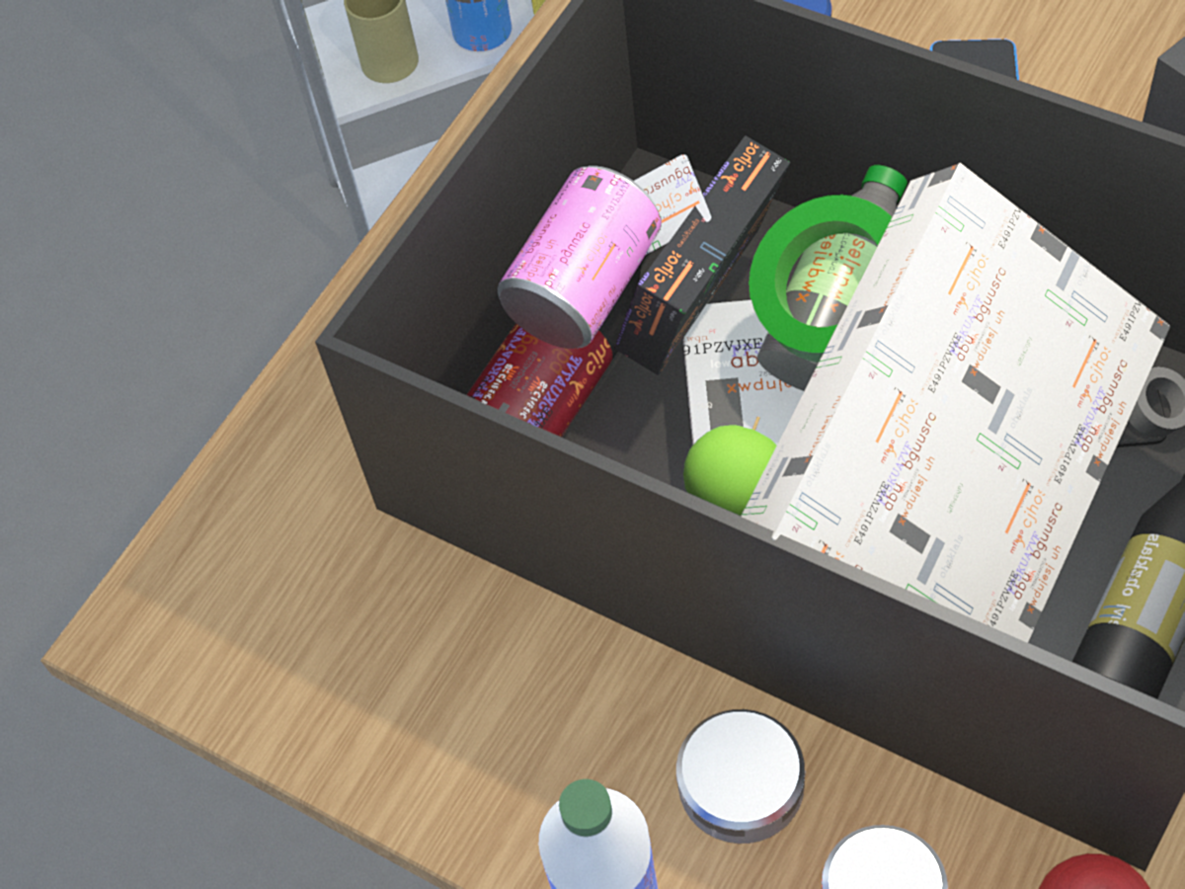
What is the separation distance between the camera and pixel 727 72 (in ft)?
4.69

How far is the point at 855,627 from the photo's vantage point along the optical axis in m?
1.15

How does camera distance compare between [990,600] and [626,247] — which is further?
[626,247]

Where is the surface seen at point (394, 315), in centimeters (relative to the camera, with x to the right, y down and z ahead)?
(-13.6, -8.9, 129.1)

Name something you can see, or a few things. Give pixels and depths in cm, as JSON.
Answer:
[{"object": "box", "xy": [700, 256], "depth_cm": 131.5}, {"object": "can", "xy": [580, 257], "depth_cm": 126.5}]

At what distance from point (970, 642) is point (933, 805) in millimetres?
209

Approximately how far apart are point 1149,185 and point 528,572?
511mm

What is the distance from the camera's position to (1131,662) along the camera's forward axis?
4.020 feet

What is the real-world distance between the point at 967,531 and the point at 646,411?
333 millimetres

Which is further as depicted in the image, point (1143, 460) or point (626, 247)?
point (1143, 460)

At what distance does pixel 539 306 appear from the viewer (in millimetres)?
1272

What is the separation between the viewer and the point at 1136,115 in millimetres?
1546

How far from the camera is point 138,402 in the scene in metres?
2.46

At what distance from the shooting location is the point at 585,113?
1.45 m

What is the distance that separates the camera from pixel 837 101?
4.560 ft

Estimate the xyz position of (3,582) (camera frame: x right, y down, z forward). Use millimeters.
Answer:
(-732, 171, 2334)

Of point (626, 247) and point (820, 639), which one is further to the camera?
point (626, 247)

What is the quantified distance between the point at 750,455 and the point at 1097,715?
0.29 m
